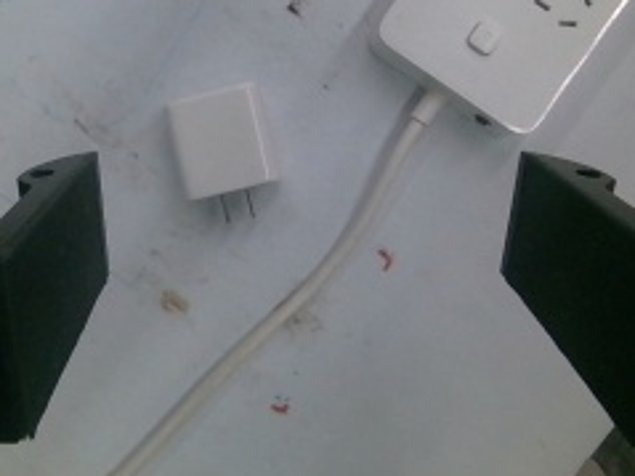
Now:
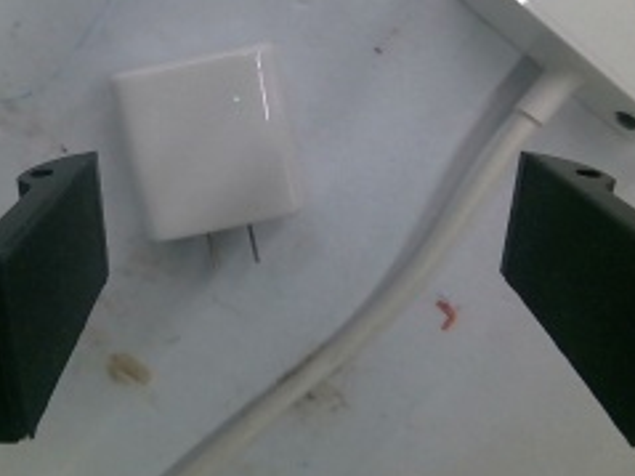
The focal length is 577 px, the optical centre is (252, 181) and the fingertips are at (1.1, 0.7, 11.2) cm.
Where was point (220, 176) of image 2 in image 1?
[227, 161]
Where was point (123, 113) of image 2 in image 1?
[171, 127]
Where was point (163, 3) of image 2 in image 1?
[195, 64]
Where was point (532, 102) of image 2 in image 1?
[420, 111]
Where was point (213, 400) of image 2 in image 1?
[231, 324]
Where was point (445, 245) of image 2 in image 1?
[377, 208]
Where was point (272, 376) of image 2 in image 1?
[270, 305]
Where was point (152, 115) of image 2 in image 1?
[188, 126]
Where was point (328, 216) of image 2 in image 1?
[301, 194]
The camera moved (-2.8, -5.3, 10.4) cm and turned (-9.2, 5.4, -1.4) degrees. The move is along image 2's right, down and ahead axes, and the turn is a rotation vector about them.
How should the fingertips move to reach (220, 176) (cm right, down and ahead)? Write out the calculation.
Match in image 1: (227, 161)
Lens distortion: small
Corrected for the turn = (227, 161) rotated by (9.2, -5.4, 1.4) degrees = (173, 65)
Disparity in y = 65 - 176 = -111 px
Pixels from centre = 65 - 181 = -116 px
Depth = (focal length * move down - pixels from centre * move ahead) / disparity = (577 * (-5.3) - (-116) * 10.4) / (-111) = (-3058.1 - (-1206.4)) / (-111) = -1851.7 / (-111) = 16.7 cm
Right of the camera = (x - centre x) * depth / focal length = (220 - 252) * 16.7 / 577 = -0.9 cm
Down from the camera = (y - centre y) * depth / focal length = (176 - 181) * 16.7 / 577 = -0.1 cm
From the fingertips = (right, down, depth) - fingertips = (-0.9, -0.1, 16.7) - (1.1, 0.7, 11.2) = (-2.0, -0.8, 5.5) cm
Would the fingertips close on that exact spot? no
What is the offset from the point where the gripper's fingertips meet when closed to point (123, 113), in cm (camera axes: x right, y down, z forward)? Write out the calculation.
Match in image 1: (171, 127)
Lens distortion: small
Corrected for the turn = (171, 127) rotated by (9.2, -5.4, 1.4) degrees = (114, 27)
Disparity in y = 27 - 113 = -86 px
Pixels from centre = 27 - 181 = -154 px
Depth = (focal length * move down - pixels from centre * move ahead) / disparity = (577 * (-5.3) - (-154) * 10.4) / (-86) = (-3058.1 - (-1601.6)) / (-86) = -1456.5 / (-86) = 16.9 cm
Right of the camera = (x - centre x) * depth / focal length = (123 - 252) * 16.9 / 577 = -3.8 cm
Down from the camera = (y - centre y) * depth / focal length = (113 - 181) * 16.9 / 577 = -2.0 cm
From the fingertips = (right, down, depth) - fingertips = (-3.8, -2.0, 16.9) - (1.1, 0.7, 11.2) = (-4.9, -2.7, 5.7) cm
Would the fingertips close on that exact spot? no
